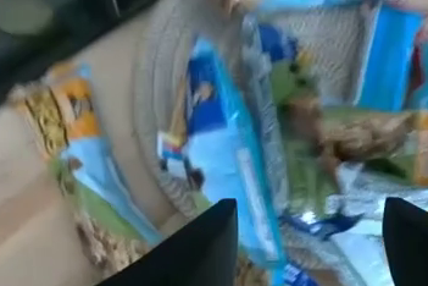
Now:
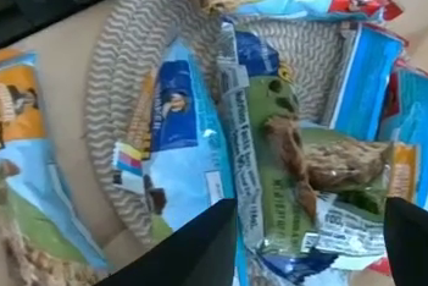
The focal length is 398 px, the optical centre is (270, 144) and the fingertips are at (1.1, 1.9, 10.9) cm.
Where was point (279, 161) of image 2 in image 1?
[301, 134]
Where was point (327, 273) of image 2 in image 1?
[362, 239]
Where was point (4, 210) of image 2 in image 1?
[73, 199]
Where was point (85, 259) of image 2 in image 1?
[141, 236]
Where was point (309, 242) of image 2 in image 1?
[334, 204]
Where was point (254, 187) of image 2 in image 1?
[279, 158]
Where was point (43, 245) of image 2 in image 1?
[106, 225]
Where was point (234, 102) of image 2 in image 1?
[258, 86]
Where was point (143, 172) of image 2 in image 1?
[183, 156]
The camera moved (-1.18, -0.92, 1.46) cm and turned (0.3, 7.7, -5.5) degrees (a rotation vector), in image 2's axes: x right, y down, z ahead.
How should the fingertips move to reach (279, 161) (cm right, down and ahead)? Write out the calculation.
In image 1: (301, 134)
Lens distortion: small
With the camera's turn undone = (301, 134) rotated by (-0.3, -7.7, 5.5) degrees = (248, 137)
Disparity in x = 248 - 279 = -31 px
Pixels from centre = 248 - 270 = -22 px
Depth = (focal length * move right - pixels from centre * move ahead) / disparity = (398 * (-1.18) - (-22) * 1.46) / (-31) = (-469.64 - (-32.12)) / (-31) = -437.52 / (-31) = 14.1 cm
Right of the camera = (x - centre x) * depth / focal length = (279 - 270) * 14.1 / 398 = 0.3 cm
Down from the camera = (y - centre y) * depth / focal length = (161 - 144) * 14.1 / 398 = 0.6 cm
From the fingertips = (right, down, depth) - fingertips = (0.3, 0.6, 14.1) - (1.1, 1.9, 10.9) = (-0.8, -1.3, 3.2) cm
Between the fingers? no
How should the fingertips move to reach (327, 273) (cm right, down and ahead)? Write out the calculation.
In image 1: (362, 239)
Lens distortion: small
With the camera's turn undone = (362, 239) rotated by (-0.3, -7.7, 5.5) degrees = (298, 245)
Disparity in x = 298 - 327 = -29 px
Pixels from centre = 298 - 270 = 28 px
Depth = (focal length * move right - pixels from centre * move ahead) / disparity = (398 * (-1.18) - 28 * 1.46) / (-29) = (-469.64 - 40.88) / (-29) = -510.52 / (-29) = 17.6 cm
Right of the camera = (x - centre x) * depth / focal length = (327 - 270) * 17.6 / 398 = 2.5 cm
Down from the camera = (y - centre y) * depth / focal length = (273 - 144) * 17.6 / 398 = 5.7 cm
From the fingertips = (right, down, depth) - fingertips = (2.5, 5.7, 17.6) - (1.1, 1.9, 10.9) = (1.4, 3.8, 6.7) cm
Between the fingers? no
